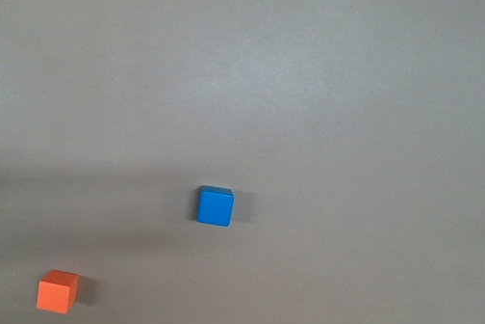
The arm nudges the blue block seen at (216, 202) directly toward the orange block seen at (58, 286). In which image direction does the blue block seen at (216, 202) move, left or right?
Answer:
left
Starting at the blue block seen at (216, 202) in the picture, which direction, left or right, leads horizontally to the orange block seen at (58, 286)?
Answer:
left
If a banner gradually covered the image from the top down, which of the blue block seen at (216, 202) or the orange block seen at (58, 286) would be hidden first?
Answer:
the blue block
